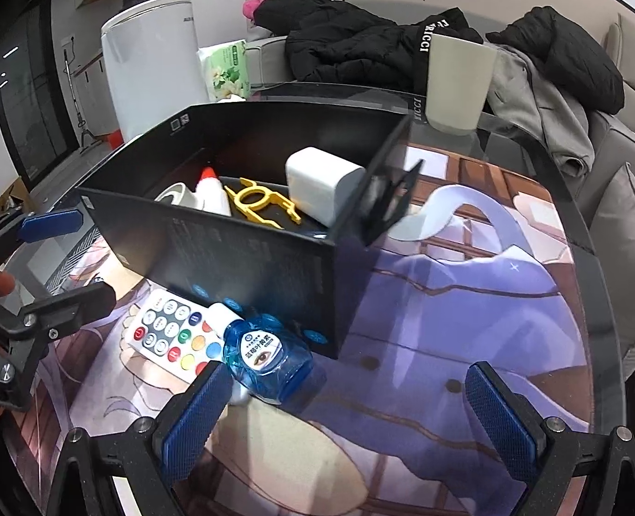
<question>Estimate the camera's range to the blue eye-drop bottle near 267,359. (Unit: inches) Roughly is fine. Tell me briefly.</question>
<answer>4 in.</answer>
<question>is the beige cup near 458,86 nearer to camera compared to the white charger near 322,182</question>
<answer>no</answer>
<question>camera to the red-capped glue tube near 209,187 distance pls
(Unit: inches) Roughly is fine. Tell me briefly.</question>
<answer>Roughly 8 in from the viewpoint.</answer>
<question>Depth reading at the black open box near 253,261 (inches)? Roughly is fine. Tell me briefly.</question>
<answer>Roughly 4 in from the viewpoint.</answer>
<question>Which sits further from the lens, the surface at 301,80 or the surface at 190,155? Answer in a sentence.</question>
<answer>The farther one is the surface at 301,80.</answer>
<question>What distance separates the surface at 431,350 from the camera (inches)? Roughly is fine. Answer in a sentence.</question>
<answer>It's about 5 in away.</answer>
